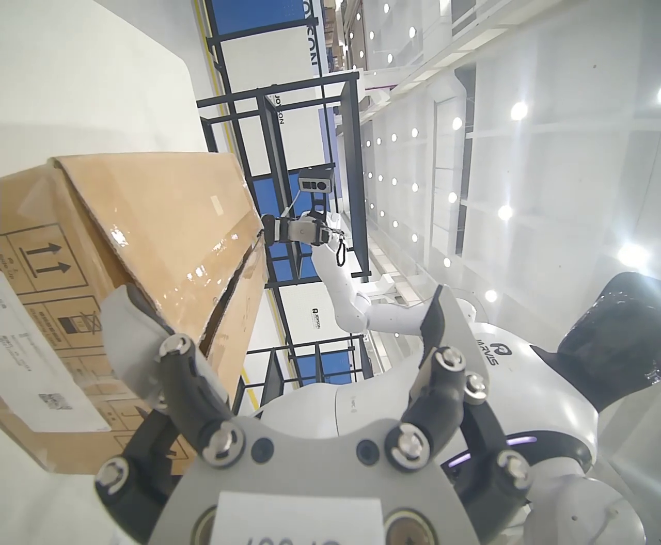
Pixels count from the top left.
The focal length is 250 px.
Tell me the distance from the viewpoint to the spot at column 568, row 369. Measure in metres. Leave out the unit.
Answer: 0.42
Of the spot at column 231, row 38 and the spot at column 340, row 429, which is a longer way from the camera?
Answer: spot at column 231, row 38
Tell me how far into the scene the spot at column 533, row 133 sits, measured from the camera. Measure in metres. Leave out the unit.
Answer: 3.15
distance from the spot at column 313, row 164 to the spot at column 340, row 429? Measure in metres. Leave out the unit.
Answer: 2.83
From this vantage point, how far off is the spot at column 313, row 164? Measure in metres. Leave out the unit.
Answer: 2.82
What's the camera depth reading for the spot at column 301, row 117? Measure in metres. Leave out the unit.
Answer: 2.59
